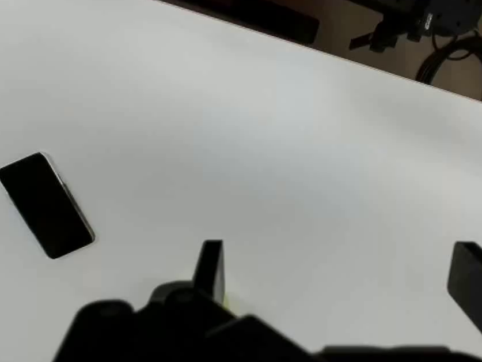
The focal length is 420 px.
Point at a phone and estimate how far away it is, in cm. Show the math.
Pixel: (36, 188)
Edges: (19, 160), (73, 251)
Span in pixels = √((73 − 19)² + (251 − 160)²) = 106 px
True span ≈ 14.6 cm
Depth = focal length × true span / span in pixels = 420 × 14.6 / 106 = 57.8 cm
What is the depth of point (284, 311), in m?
0.70
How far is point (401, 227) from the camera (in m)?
0.69
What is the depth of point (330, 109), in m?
0.62
